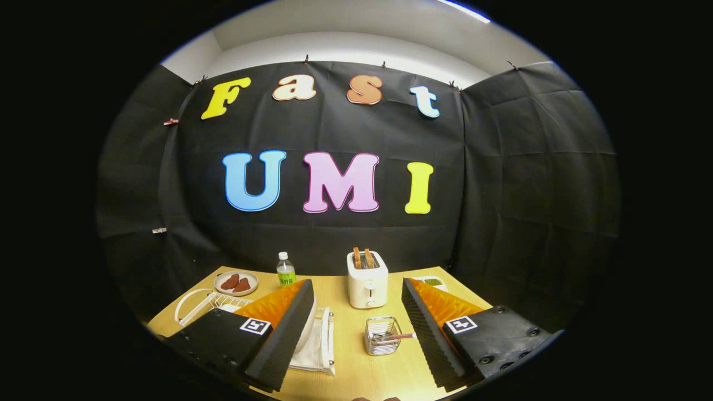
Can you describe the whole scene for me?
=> A light wooden table holds several items, including a toaster, a bottle, a plate of food and a small clear container. Behind it hangs a black cloth decorated with large colorful letters. Two dark gripper fingers with orange parts reach in from the sides.
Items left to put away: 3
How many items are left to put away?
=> There are 3 items left to put away.
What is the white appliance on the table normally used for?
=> Toasting bread
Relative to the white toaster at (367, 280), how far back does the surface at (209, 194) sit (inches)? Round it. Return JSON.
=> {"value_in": 6}
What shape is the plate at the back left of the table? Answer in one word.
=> Round
